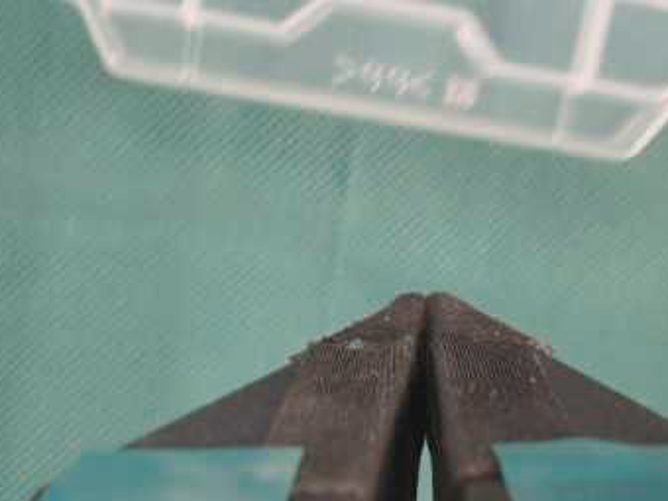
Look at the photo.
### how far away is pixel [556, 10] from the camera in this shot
The depth is 20.5 cm.

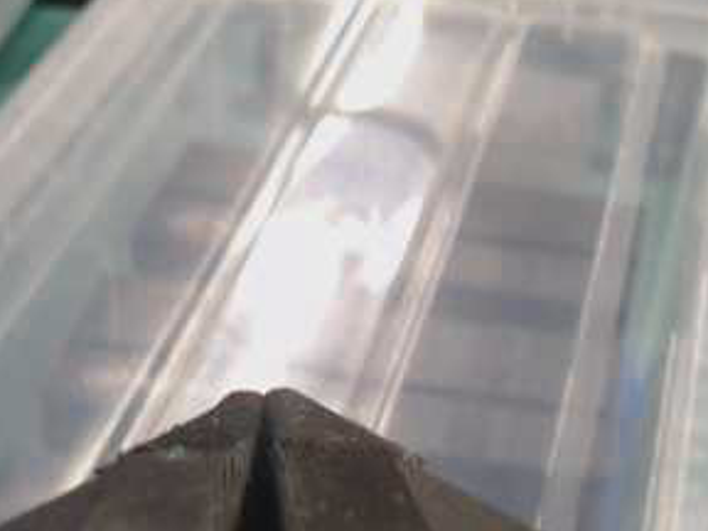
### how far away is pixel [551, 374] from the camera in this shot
The depth is 45.6 cm.

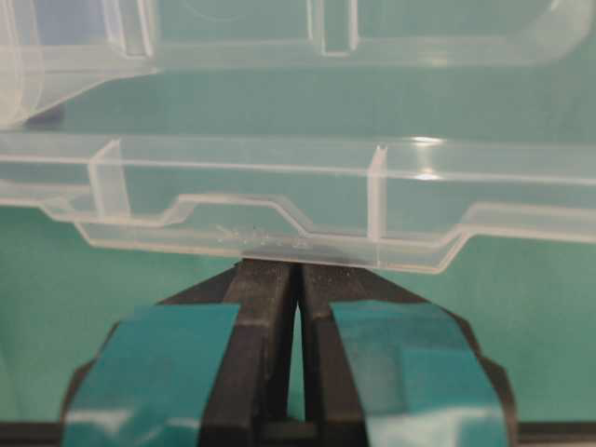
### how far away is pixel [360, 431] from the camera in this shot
The depth is 6.5 cm.

